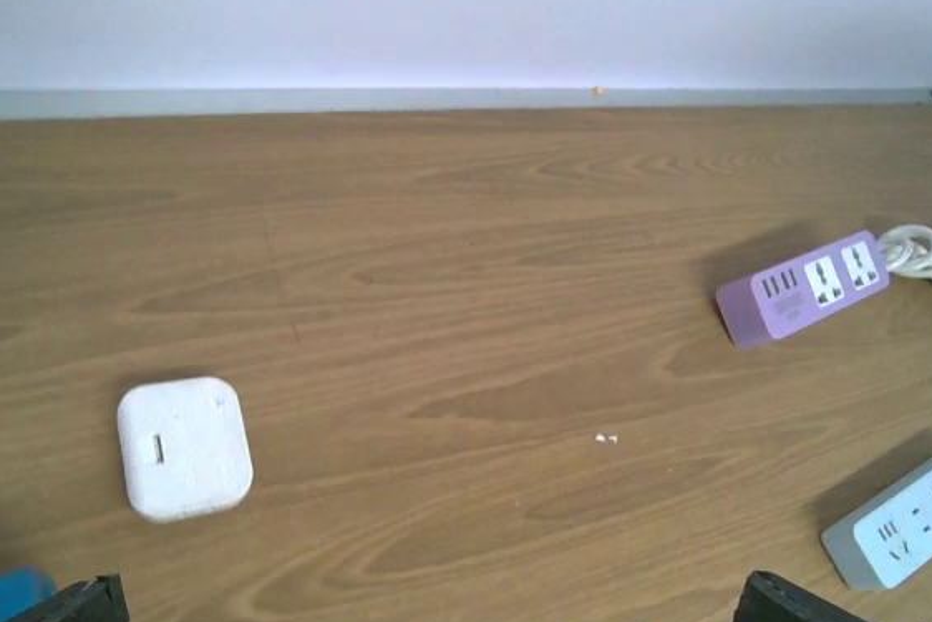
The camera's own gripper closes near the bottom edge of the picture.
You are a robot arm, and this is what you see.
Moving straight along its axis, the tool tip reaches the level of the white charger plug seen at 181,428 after 19.8 cm.
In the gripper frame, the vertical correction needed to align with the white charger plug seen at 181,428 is 8.0 cm down.
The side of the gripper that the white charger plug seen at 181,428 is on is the left.
